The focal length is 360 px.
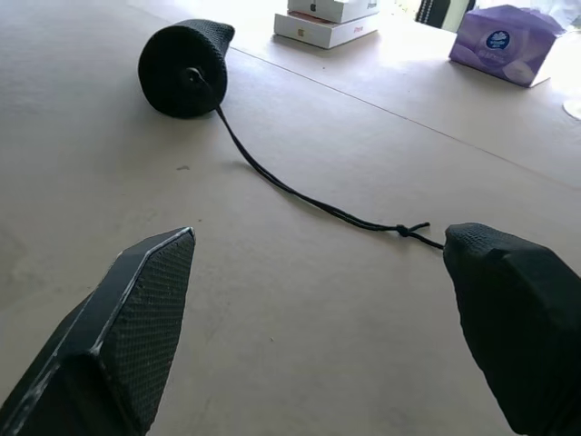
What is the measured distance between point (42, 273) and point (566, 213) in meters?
0.311

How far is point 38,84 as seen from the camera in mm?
286

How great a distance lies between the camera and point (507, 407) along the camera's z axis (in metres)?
0.071

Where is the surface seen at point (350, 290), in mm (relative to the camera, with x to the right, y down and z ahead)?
(31, 34, 171)

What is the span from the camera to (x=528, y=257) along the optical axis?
0.225 feet

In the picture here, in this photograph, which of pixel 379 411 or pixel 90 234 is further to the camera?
pixel 90 234

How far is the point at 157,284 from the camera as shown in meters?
0.074

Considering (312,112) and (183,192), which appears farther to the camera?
(312,112)

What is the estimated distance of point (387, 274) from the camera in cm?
18.0

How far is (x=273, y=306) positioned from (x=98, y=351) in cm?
11.0

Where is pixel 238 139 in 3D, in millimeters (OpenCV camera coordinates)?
(-34, -56, 256)

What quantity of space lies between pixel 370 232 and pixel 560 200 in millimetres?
156

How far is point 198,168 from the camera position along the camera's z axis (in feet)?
0.756

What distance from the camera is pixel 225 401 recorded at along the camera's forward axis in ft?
0.417

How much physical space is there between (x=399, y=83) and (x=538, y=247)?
369mm

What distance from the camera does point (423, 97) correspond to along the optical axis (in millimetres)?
372

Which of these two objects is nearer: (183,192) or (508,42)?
(183,192)

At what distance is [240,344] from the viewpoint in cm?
14.5

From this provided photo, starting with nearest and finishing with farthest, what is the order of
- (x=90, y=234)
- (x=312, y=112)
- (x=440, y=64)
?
(x=90, y=234) → (x=312, y=112) → (x=440, y=64)

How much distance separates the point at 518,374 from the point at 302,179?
0.586 ft

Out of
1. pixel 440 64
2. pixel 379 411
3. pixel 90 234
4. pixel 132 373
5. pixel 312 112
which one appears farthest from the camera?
pixel 440 64

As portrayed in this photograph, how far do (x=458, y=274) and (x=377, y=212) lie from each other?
12.8 centimetres

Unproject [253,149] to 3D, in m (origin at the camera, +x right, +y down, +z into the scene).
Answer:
(-0.022, -0.048, 0.253)
